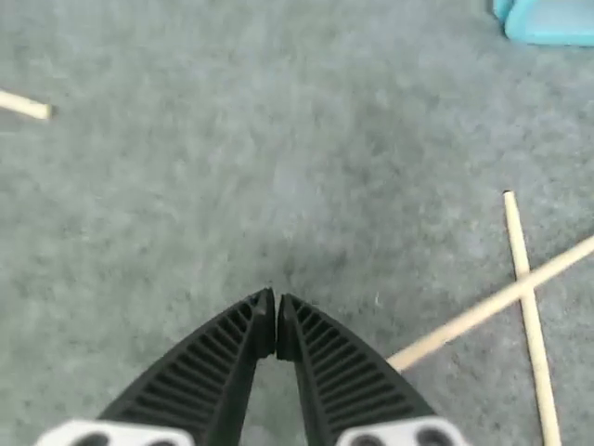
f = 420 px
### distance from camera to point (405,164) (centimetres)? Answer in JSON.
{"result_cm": 19.1}

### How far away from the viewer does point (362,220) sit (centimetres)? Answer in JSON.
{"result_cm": 17.7}

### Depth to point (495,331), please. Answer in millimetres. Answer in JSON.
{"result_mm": 174}

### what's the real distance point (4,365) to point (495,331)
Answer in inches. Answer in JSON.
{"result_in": 7.1}

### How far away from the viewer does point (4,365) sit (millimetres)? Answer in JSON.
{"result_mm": 134}

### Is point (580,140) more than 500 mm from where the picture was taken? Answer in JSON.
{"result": false}

